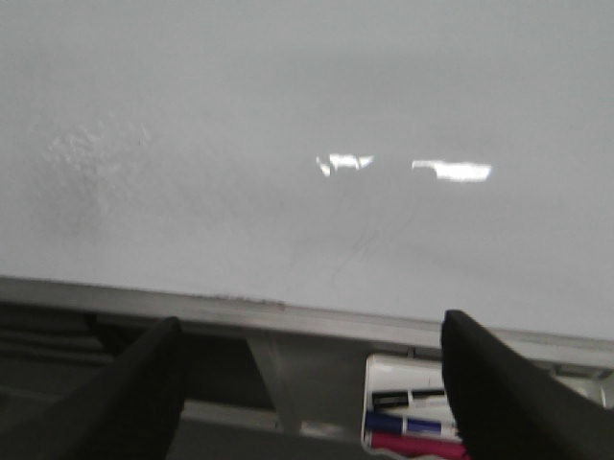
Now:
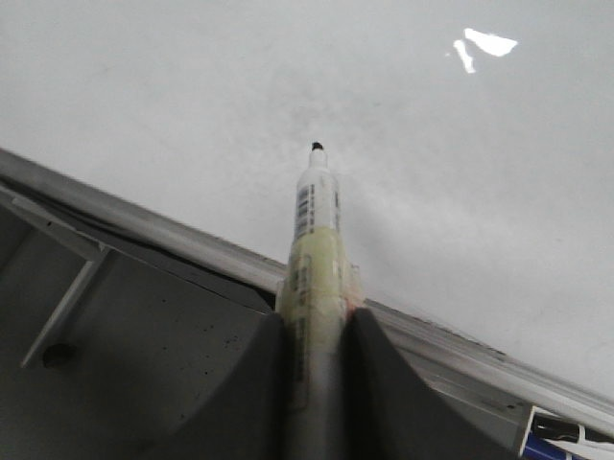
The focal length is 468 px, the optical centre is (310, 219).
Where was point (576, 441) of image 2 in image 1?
[406, 409]
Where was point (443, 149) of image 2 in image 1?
[190, 160]
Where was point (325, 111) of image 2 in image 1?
[105, 153]
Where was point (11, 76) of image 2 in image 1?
out of view
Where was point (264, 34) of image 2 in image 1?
[50, 108]
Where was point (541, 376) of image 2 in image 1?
[307, 315]
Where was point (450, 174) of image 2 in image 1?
[200, 177]
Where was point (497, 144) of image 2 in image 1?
[221, 147]
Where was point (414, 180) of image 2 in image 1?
[179, 188]
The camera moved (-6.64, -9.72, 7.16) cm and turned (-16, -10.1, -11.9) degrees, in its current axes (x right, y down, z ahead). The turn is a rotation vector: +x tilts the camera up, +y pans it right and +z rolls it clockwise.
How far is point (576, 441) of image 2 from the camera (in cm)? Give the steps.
Match in image 1: (406, 409)
Lens distortion: small
Without the rotation = (406, 409) rotated by (16, 10.1, 11.9) degrees = (457, 298)
Disparity in y = 298 − 441 = -143 px
Pixels from centre = 298 − 219 = 79 px
Depth = (focal length × move down − pixels from centre × move ahead) / disparity = (468 × (-9.72) − 79 × 7.16) / (-143) = (-4548.96 − 565.64) / (-143) = -5114.6 / (-143) = 35.8 cm
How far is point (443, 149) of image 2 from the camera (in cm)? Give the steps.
Match in image 1: (190, 160)
Lens distortion: small
Without the rotation = (190, 160) rotated by (16, 10.1, 11.9) degrees = (298, 6)
Disparity in x = 298 − 443 = -145 px
Pixels from centre = 298 − 310 = -12 px
Depth = (focal length × move right − pixels from centre × move ahead) / disparity = (468 × (-6.64) − (-12) × 7.16) / (-145) = (-3107.52 − (-85.92)) / (-145) = -3021.6 / (-145) = 20.8 cm
